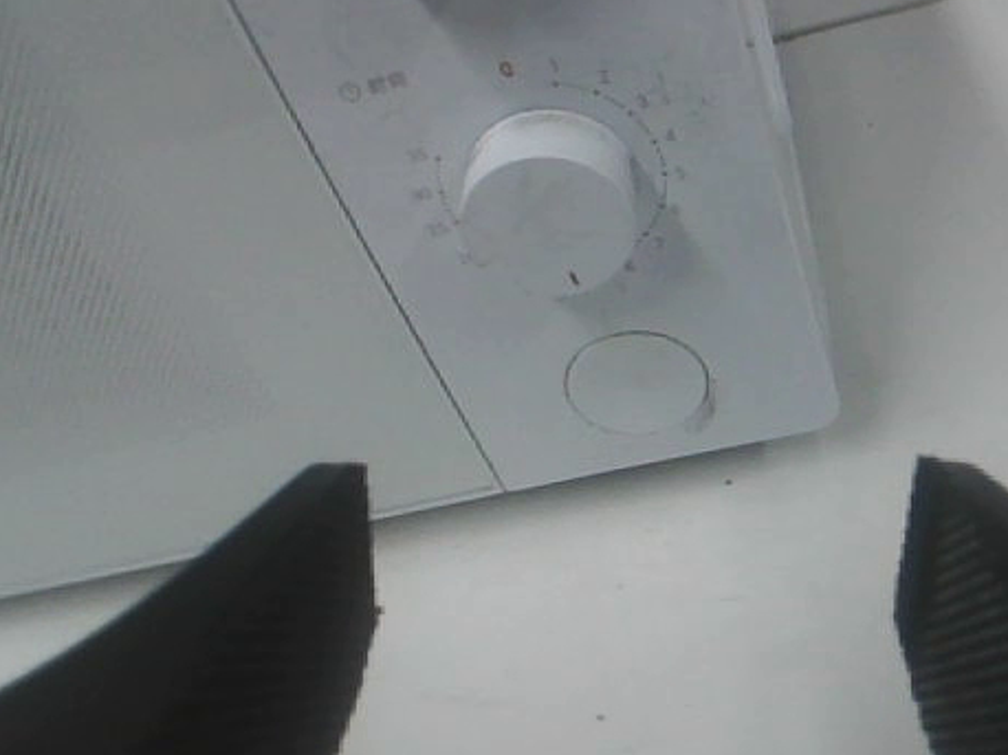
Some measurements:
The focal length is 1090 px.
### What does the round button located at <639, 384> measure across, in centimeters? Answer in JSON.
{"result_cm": 3.6}

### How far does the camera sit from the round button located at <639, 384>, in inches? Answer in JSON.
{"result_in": 10.9}

